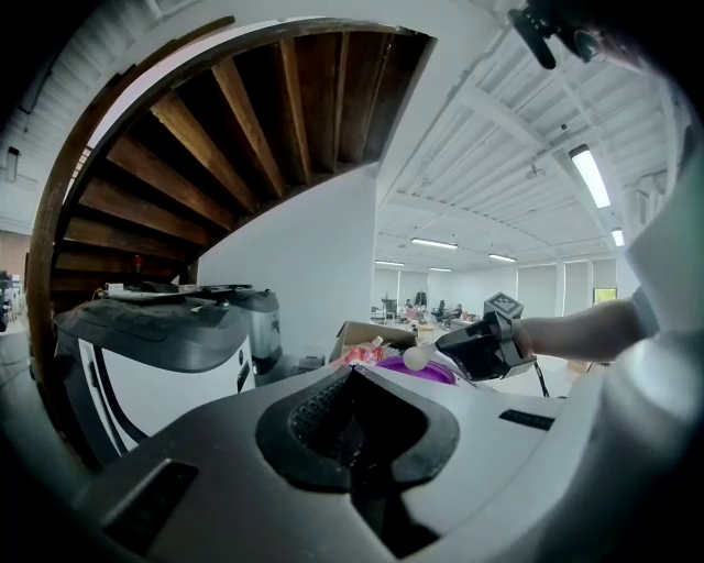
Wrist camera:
[request] Which is further into the scene, the point at (304,286) or the loaded scoop at pixel (416,356)?
[reply] I'd go with the point at (304,286).
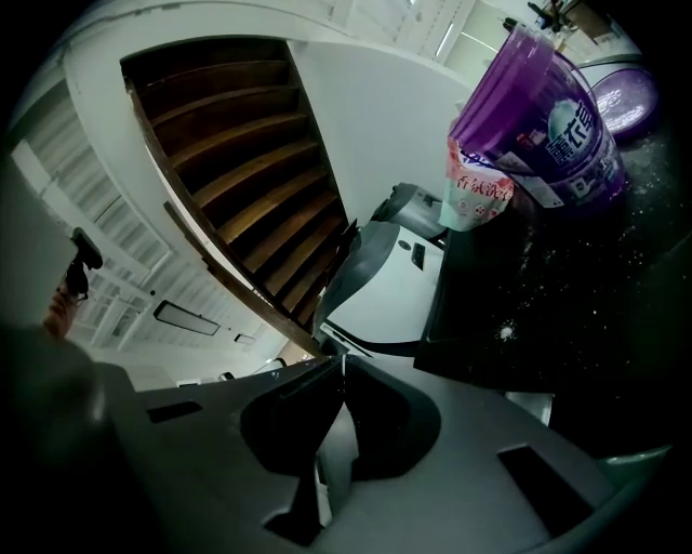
[request] Which is further into the scene, the point at (414,246) or the wooden staircase at pixel (238,183)?
[reply] I'd go with the wooden staircase at pixel (238,183).
